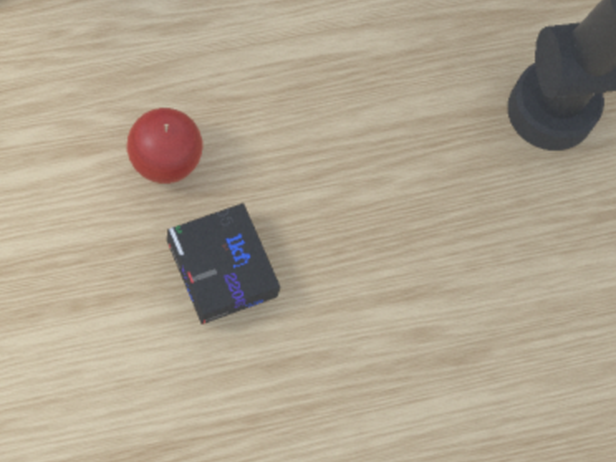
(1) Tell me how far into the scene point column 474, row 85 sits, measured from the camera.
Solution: ~1.28 m
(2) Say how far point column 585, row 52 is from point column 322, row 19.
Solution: ~0.26 m
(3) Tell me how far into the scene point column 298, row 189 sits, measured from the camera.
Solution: ~1.22 m
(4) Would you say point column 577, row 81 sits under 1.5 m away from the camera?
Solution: yes
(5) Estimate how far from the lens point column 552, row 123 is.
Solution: ~1.24 m
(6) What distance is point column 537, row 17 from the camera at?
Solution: ~1.32 m
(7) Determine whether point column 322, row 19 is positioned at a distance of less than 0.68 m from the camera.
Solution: no
